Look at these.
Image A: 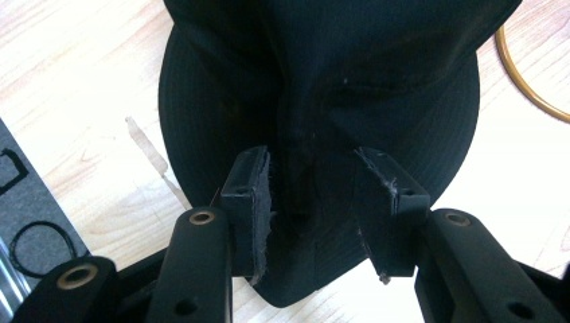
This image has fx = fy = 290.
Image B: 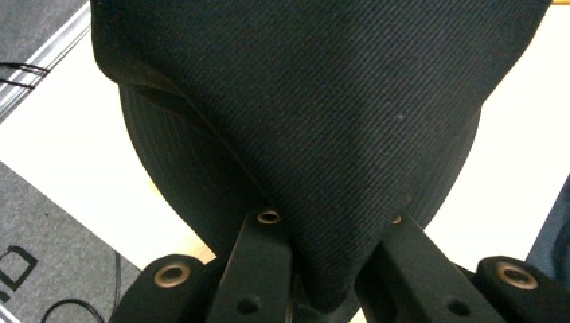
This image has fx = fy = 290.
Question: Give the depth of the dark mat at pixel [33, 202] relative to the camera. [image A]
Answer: about 862 mm

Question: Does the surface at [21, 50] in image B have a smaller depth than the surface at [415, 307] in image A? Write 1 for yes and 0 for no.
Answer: 0

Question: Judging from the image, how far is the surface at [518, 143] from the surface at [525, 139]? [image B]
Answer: about 12 mm

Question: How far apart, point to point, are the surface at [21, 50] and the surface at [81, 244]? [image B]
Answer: about 796 mm

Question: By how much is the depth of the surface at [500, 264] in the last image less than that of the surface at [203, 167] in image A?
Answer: 159 mm

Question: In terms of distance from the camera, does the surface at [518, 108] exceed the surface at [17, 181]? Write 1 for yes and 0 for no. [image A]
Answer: 0

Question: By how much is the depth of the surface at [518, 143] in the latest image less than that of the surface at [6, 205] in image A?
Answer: 507 mm

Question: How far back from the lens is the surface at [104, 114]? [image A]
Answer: about 237 mm

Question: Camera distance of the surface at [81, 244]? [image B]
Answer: about 943 mm

